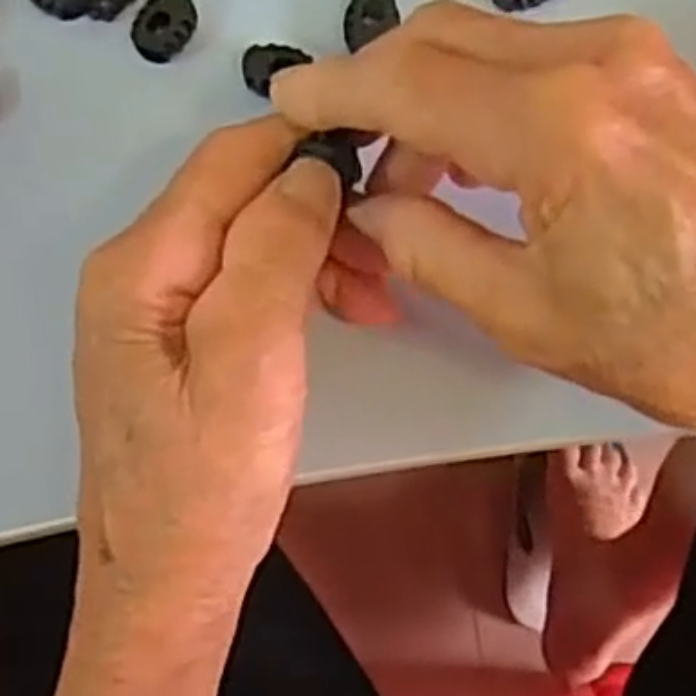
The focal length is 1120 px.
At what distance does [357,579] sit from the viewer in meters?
0.990

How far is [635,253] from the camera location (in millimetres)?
216

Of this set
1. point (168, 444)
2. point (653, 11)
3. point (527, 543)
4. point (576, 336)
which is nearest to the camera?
point (576, 336)

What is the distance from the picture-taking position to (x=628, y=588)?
783 millimetres

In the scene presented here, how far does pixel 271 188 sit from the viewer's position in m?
0.272

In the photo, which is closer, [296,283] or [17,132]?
[296,283]

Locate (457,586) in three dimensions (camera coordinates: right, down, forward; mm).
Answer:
(98, 213, 1010)

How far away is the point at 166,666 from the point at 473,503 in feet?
2.570

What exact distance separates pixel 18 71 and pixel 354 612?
720mm

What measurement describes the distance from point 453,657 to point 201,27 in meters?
0.760

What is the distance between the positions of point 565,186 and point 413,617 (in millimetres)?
825

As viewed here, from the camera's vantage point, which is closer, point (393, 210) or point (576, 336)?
point (576, 336)

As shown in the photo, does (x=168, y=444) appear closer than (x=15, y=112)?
Yes

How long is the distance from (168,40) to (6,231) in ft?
0.248

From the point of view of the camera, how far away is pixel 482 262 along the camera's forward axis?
0.812 feet

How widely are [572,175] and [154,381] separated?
0.339ft

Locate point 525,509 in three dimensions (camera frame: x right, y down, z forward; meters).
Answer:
(0.157, 0.142, 0.989)

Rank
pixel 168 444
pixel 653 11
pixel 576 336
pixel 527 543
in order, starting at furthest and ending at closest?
pixel 527 543
pixel 653 11
pixel 168 444
pixel 576 336

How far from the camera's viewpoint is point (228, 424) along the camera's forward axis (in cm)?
25.2

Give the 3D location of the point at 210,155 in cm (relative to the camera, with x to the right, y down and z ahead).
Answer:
(-3.4, -4.7, 27.5)

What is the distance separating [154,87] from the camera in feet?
1.120

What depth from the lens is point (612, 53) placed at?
0.220 meters

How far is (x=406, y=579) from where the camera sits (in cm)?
100.2
